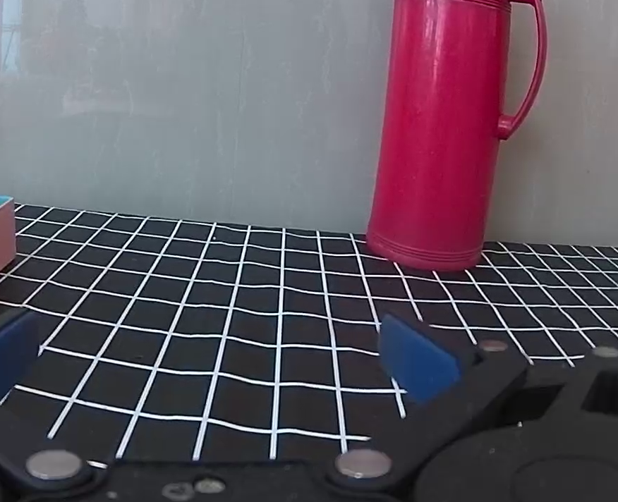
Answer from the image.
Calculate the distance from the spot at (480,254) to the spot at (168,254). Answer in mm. Around 329 mm, point to point.
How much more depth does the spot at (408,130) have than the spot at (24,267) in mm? The gap is 100 mm.
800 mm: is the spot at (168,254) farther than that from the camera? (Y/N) N
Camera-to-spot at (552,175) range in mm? I'd estimate 633 mm.
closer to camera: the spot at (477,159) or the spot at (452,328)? Should be the spot at (452,328).
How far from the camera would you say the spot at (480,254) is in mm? The camera is 557 mm from the spot at (480,254).
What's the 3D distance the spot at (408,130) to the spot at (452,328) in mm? It's about 206 mm.
